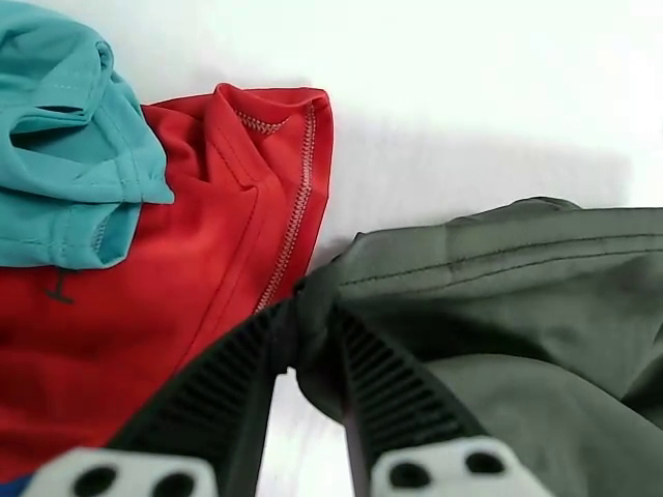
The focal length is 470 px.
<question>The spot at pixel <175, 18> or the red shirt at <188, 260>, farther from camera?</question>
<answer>The spot at pixel <175, 18></answer>
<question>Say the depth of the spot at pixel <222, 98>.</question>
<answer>22.4 cm</answer>
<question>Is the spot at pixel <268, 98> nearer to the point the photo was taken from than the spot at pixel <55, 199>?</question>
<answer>No</answer>
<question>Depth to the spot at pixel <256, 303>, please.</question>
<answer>22.8 cm</answer>
